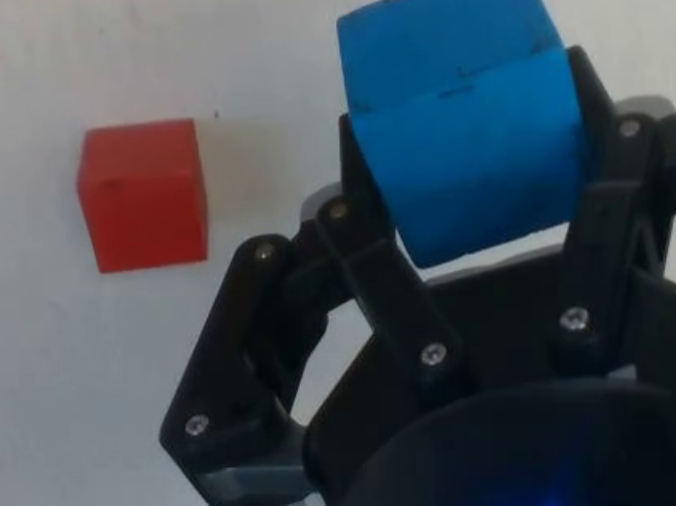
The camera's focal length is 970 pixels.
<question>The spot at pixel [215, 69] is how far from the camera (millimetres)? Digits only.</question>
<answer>443</answer>
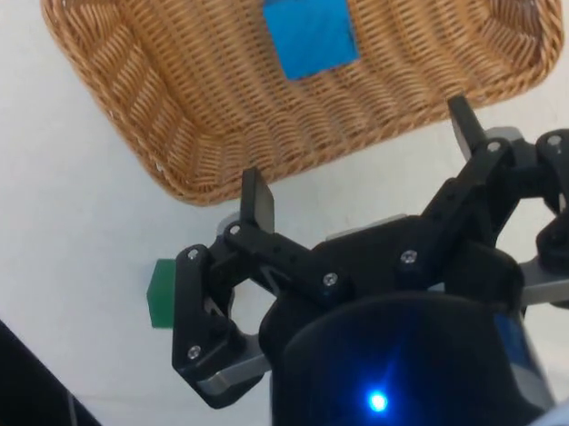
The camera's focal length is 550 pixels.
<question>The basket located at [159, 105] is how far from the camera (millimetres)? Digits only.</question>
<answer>424</answer>
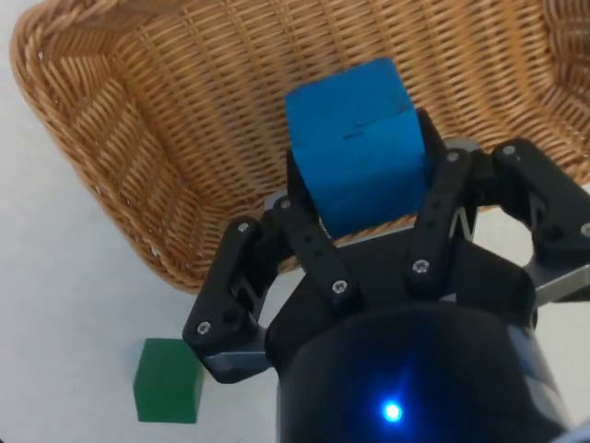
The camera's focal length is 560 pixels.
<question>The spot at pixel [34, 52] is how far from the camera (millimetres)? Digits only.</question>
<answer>276</answer>
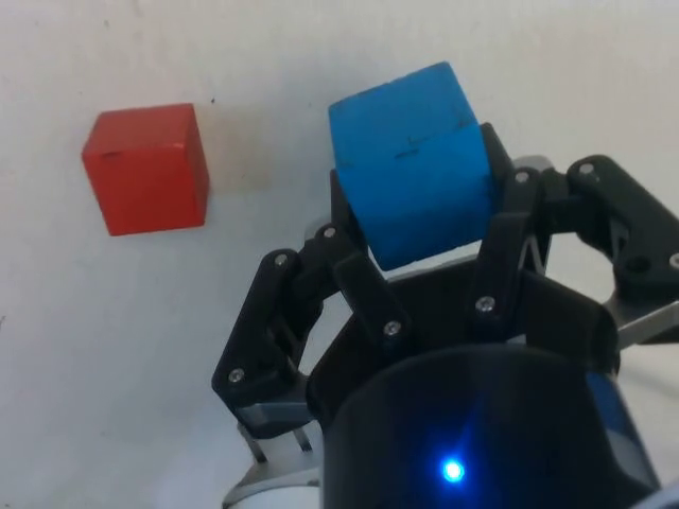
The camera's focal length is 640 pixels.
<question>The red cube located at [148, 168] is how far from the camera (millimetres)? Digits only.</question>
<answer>315</answer>
